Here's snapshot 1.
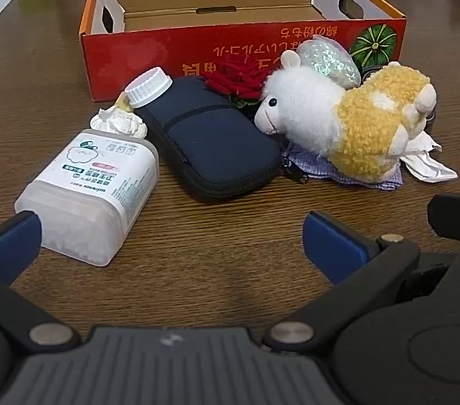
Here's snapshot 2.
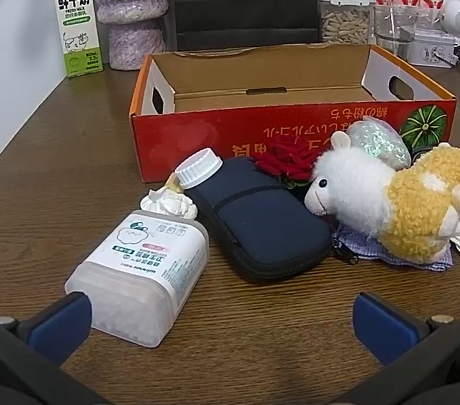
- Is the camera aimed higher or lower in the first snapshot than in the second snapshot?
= lower
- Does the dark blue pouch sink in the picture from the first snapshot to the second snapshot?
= yes
